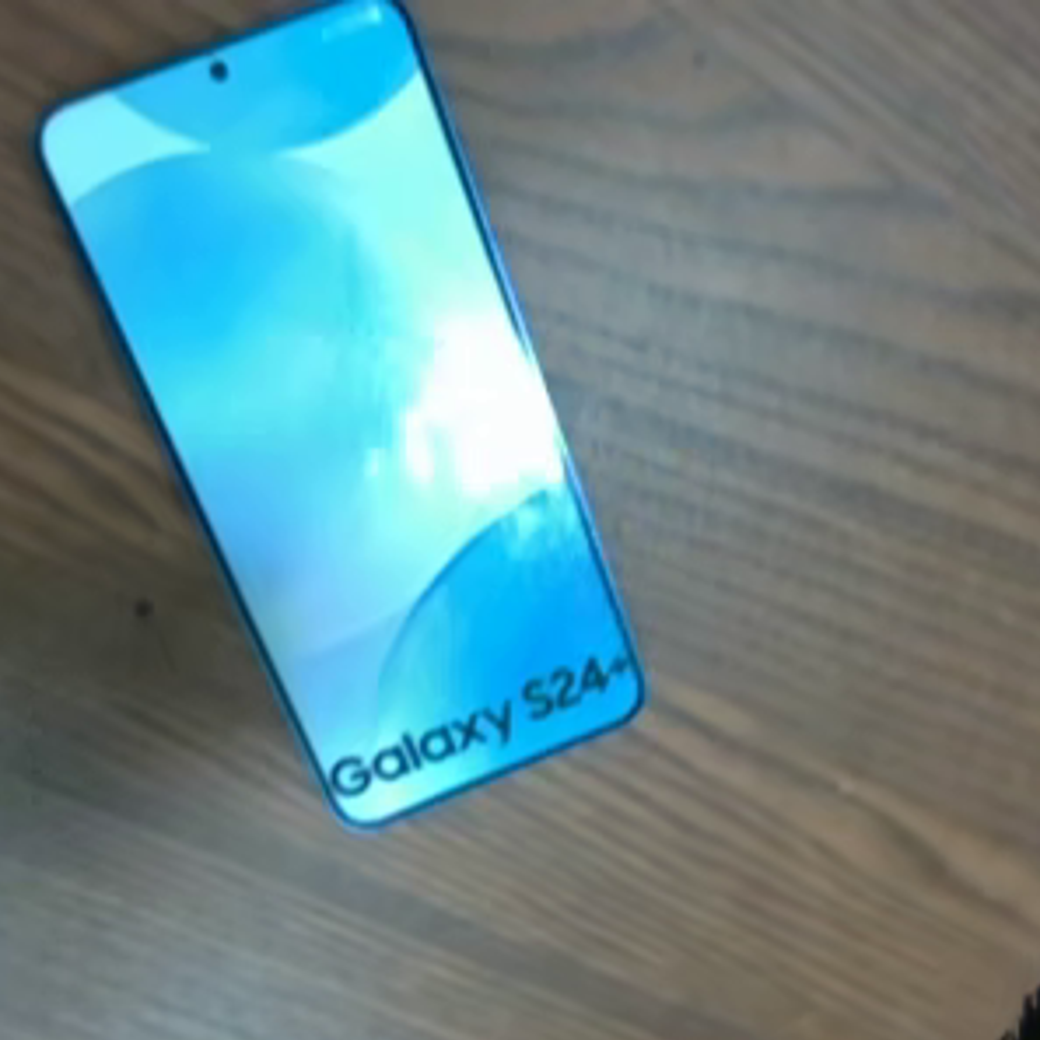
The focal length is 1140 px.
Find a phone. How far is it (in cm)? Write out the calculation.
Position in the image: (260, 176)
Opposite edges: (183, 478), (529, 345)
Apparent size = √((529 − 183)² + (478 − 345)²) = 371 px
Physical size ≈ 7.4 cm
Depth = focal length × physical size ÷ apparent size = 1140 × 7.4 ÷ 371 = 22.7 cm
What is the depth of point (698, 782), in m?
0.27
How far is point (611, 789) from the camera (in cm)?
26.8
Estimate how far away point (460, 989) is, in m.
0.27
